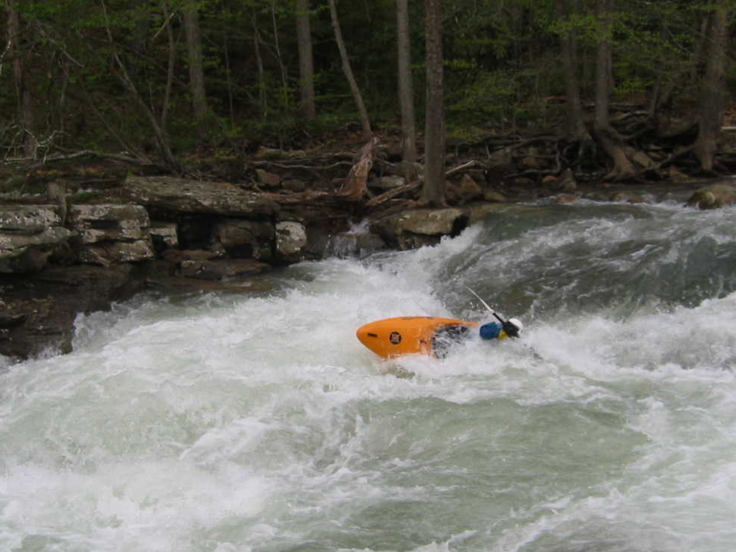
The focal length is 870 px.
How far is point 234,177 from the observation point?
1360cm

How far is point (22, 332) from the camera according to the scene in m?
8.36

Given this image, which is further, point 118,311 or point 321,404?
point 118,311

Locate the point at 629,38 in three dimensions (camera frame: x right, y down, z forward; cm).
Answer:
(382, -346, 1294)

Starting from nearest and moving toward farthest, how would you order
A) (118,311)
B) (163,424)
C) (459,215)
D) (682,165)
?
(163,424) < (118,311) < (459,215) < (682,165)

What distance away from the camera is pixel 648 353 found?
7.34 metres

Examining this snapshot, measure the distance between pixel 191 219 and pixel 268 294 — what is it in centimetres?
180

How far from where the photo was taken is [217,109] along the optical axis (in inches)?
747

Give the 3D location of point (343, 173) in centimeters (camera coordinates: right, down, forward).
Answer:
(-39, -163, 1414)

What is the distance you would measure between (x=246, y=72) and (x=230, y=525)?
51.3 ft

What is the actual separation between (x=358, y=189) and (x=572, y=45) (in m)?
3.98

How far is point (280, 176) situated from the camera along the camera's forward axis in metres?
13.8

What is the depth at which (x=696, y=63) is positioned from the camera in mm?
12946

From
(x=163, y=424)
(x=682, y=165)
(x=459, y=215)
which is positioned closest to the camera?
(x=163, y=424)

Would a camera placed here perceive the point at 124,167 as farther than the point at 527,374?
Yes

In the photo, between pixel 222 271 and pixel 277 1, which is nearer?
pixel 222 271

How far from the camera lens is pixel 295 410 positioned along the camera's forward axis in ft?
21.1

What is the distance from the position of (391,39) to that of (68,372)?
1309cm

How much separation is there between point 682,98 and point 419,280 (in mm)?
9659

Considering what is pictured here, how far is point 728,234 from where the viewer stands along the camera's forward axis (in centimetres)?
915

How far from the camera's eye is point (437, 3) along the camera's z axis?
1158 cm

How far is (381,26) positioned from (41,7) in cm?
884

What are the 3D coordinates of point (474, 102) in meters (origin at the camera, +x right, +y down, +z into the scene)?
(1.69, -2.72, 13.97)
